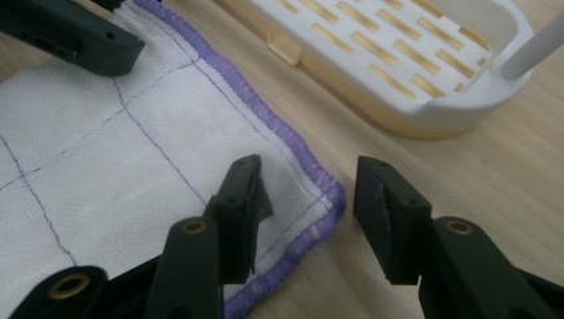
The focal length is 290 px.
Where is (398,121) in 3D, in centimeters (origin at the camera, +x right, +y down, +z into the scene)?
(4.6, -1.5, 11.5)

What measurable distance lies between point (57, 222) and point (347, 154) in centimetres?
10.4

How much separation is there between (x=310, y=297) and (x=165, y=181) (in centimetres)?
6.4

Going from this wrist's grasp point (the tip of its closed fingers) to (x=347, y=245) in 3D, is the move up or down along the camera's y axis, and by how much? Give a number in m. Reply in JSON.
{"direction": "down", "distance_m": 0.025}

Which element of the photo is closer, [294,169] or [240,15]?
[294,169]

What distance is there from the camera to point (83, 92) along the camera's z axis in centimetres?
10.6

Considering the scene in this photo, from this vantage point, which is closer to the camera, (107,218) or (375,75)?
(107,218)

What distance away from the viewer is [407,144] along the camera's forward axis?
0.122 meters

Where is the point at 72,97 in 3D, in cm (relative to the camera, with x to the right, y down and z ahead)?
(-7.7, -2.3, 10.5)

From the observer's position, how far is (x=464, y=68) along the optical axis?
119 millimetres

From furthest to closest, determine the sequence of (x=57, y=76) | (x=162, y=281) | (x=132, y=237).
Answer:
(x=57, y=76)
(x=132, y=237)
(x=162, y=281)

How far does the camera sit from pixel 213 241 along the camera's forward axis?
6.1 cm

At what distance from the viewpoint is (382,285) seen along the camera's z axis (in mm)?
103

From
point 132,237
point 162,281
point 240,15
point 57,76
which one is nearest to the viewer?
point 162,281

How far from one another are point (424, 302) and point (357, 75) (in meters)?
0.083

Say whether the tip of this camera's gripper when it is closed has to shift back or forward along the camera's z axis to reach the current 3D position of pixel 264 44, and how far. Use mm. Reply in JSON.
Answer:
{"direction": "forward", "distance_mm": 27}

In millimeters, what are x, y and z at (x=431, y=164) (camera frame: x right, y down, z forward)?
(62, 2, 119)

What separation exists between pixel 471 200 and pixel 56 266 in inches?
5.73

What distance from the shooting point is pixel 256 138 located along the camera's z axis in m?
0.098

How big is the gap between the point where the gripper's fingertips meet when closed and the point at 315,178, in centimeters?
1.4

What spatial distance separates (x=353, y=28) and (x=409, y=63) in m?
0.028

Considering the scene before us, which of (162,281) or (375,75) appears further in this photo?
(375,75)

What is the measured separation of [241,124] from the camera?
0.100 m

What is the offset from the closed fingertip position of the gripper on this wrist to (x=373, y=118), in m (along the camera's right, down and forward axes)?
(0.031, -0.024, 0.012)

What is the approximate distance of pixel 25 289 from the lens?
85 mm

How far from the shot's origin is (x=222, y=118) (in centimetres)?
10.1

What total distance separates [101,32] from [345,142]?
0.340 ft
